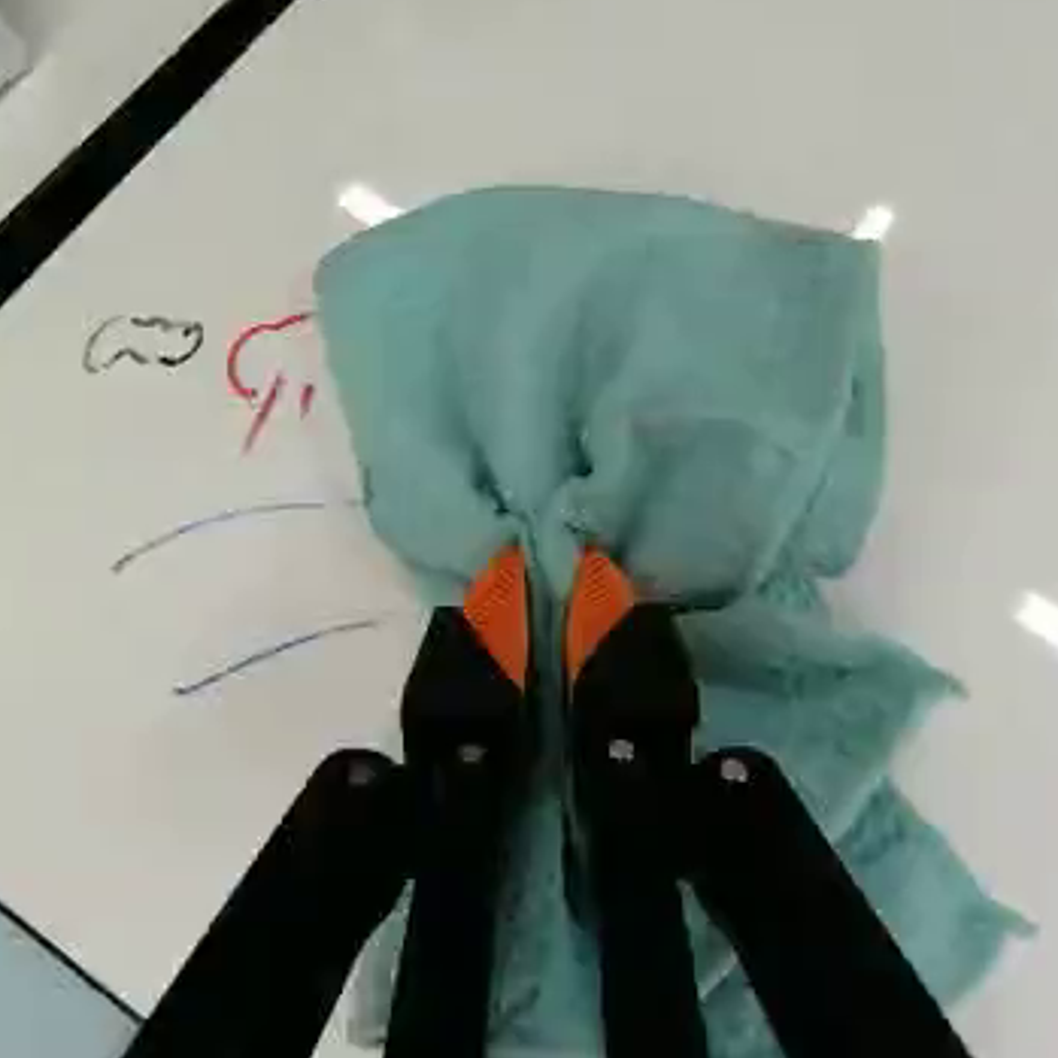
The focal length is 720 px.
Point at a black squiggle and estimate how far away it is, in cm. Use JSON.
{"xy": [140, 341], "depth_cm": 23.5}
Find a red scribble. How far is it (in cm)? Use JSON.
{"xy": [265, 356], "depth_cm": 23.4}
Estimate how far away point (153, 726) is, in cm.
20.1
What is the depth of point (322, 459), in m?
0.224
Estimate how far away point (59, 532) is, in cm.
21.6
